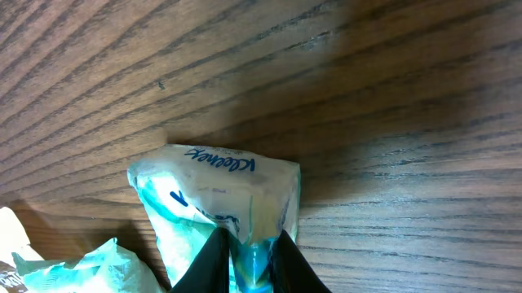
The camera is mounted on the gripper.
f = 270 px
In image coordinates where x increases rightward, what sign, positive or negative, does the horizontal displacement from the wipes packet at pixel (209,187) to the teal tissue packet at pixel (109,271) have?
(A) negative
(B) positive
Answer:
(A)
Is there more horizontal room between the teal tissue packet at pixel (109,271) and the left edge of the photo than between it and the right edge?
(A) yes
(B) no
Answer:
(B)
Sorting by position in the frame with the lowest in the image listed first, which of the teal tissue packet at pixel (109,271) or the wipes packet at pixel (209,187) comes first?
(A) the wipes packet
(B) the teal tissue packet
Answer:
(B)
